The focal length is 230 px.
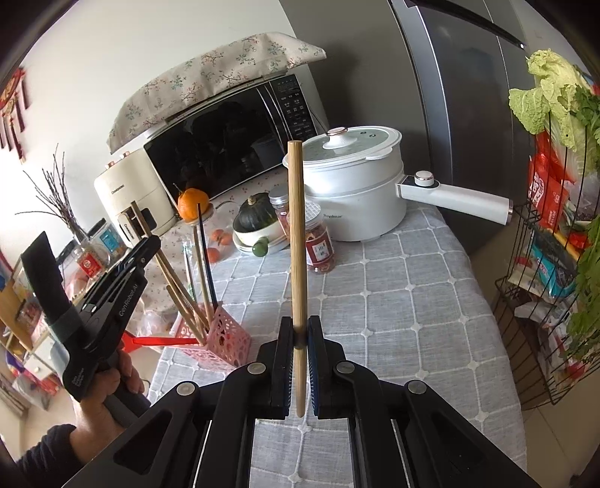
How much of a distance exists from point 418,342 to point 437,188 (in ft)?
0.785

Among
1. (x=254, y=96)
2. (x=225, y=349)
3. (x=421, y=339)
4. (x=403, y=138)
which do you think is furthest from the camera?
(x=403, y=138)

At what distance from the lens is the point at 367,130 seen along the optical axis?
407 mm

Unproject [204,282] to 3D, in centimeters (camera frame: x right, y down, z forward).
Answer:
(-12.0, 2.3, 26.7)

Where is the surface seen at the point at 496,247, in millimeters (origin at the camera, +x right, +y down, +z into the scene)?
(713, -63, 623)

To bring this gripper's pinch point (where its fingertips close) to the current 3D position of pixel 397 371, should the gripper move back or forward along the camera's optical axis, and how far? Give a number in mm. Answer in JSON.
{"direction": "forward", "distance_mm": 118}

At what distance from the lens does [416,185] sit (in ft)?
1.091

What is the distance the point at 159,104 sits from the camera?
36.9cm

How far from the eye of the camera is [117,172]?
473mm

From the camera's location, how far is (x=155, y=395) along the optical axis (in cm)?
31.6

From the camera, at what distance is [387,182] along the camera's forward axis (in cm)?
34.9

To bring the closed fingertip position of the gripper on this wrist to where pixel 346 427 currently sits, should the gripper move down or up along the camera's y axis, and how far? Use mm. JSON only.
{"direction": "down", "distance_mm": 153}

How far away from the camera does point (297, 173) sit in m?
0.091

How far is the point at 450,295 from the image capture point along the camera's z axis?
0.287 meters

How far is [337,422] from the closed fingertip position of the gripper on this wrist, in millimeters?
183

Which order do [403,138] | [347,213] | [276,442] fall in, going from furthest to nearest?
[403,138]
[347,213]
[276,442]

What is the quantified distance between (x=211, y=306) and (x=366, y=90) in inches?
25.84

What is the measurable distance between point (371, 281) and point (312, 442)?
10.13 inches

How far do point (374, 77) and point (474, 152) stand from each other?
0.321 metres

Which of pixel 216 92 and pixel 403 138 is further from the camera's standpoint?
pixel 403 138

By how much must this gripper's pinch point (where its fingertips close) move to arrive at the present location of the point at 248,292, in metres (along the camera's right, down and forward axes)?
(-0.104, 0.019, 0.311)

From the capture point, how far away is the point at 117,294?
0.130 meters

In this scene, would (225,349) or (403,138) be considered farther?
(403,138)

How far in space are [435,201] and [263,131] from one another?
453mm

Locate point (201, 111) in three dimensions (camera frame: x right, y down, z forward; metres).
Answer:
(-0.247, -0.376, 0.440)

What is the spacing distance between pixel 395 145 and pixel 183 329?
1.418 ft
